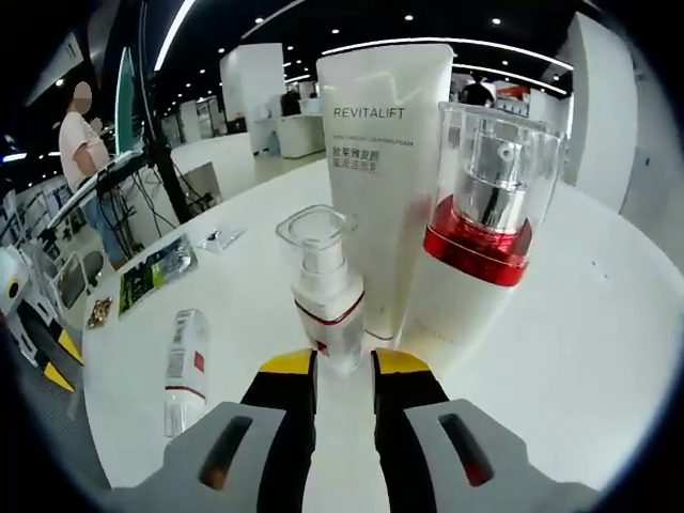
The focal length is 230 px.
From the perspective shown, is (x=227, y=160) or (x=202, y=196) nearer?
(x=227, y=160)

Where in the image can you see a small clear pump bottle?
[326, 288]

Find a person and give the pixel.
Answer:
(80, 139)

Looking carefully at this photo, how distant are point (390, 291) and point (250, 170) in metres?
2.043

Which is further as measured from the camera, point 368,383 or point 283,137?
point 283,137

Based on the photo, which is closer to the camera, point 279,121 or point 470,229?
point 470,229

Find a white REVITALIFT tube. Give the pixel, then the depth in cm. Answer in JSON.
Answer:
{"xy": [389, 160], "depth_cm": 7.7}

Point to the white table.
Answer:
[557, 354]

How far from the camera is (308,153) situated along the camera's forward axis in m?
3.474

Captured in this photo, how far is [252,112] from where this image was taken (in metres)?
3.368

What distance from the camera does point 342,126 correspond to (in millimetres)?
82

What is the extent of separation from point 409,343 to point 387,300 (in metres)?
0.026

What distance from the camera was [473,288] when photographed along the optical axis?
0.063m

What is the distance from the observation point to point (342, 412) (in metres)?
0.127

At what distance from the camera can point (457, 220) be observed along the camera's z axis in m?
0.066

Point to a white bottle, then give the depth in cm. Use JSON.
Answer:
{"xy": [184, 359], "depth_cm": 12.8}

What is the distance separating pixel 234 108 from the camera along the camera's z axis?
3.376 m

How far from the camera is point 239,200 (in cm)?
42.5

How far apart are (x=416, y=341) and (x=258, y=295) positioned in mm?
172

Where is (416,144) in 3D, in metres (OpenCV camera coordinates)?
(0.025, -0.036, 0.068)

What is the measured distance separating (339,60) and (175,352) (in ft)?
0.717

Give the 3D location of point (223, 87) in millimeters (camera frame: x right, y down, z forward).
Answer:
(-2404, -3294, 3150)
